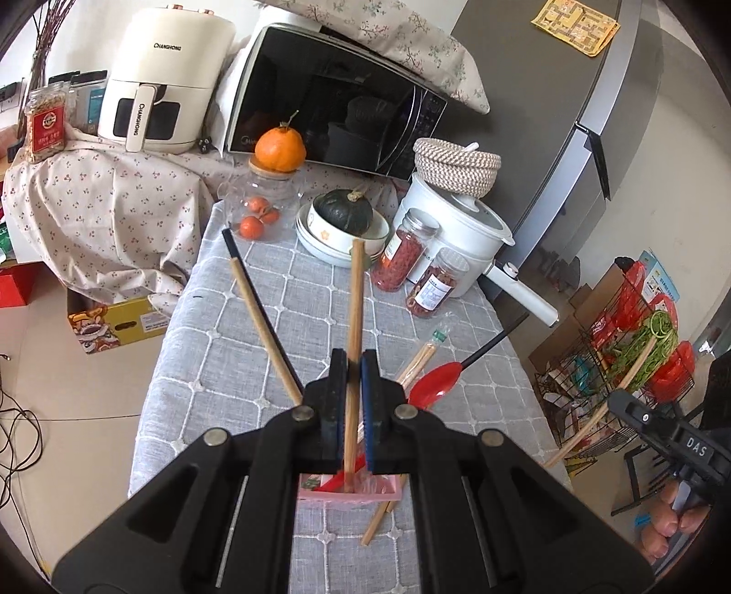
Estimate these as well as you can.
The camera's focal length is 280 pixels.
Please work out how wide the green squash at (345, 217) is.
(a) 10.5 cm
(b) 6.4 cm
(a)
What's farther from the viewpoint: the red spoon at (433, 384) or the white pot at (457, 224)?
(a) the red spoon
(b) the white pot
(b)
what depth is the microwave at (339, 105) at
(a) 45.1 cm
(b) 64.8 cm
(a)
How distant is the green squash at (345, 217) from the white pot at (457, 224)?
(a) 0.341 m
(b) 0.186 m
(b)
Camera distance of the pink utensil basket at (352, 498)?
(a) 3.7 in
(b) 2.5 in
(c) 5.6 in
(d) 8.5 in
(c)
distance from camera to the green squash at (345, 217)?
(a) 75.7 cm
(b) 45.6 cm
(b)
